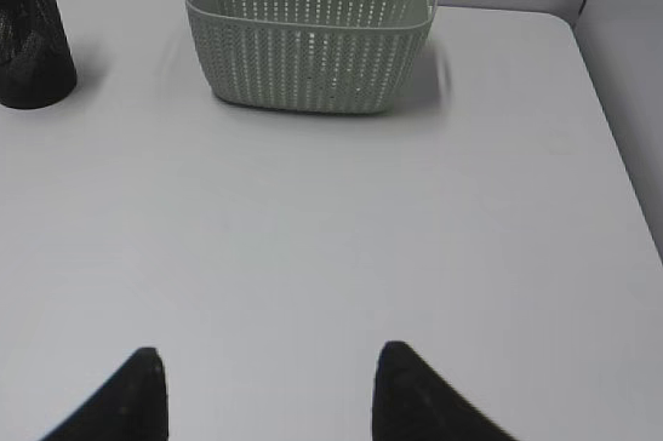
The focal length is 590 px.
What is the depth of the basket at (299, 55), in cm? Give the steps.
Actual size ≈ 18.1 cm
Opposite edges: (199, 56), (415, 56)
Apparent size = 415 - 199 = 216 px
Depth = focal length · actual size / apparent size = 590 · 18.1 / 216 = 49.4 cm
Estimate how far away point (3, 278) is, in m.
0.42
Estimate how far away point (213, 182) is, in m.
0.48
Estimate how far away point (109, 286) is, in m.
0.41
